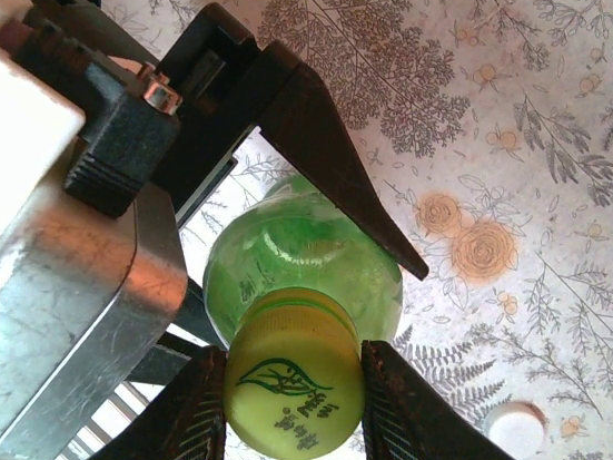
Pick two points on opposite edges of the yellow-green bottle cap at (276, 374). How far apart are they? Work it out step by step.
Real size ≈ 2.8 cm
Edges: (225, 374), (362, 374)
Apparent size = 362 - 225 = 137 px
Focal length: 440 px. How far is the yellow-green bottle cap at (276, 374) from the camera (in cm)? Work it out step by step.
Depth = focal length * real size / apparent size = 440 * 2.8 / 137 = 9.0 cm
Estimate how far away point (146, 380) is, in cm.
12.9
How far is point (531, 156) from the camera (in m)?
0.293
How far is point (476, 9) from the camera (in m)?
0.281
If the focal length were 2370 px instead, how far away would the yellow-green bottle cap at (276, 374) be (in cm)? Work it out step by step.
Depth = focal length * real size / apparent size = 2370 * 2.8 / 137 = 48.4 cm
